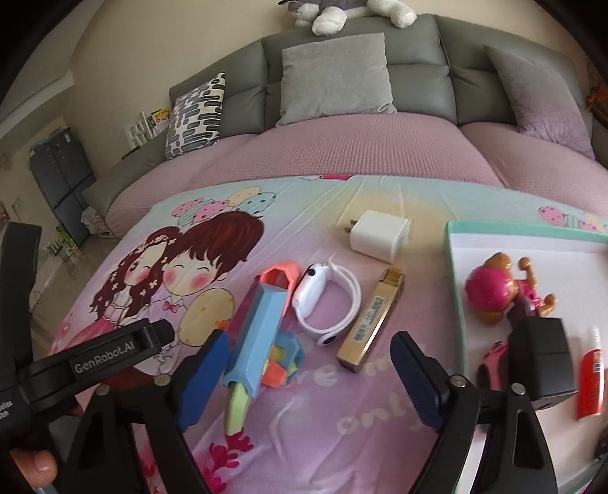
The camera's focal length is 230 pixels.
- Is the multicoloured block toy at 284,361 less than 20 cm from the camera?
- Yes.
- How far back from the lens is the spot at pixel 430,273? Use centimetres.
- 17.9 cm.
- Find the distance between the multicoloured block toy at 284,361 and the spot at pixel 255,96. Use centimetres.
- 111.0 cm.
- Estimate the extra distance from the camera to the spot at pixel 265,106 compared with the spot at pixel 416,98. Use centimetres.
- 26.5 cm.
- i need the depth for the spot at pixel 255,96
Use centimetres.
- 83.3 cm.
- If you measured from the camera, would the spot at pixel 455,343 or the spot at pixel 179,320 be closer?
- The spot at pixel 455,343.
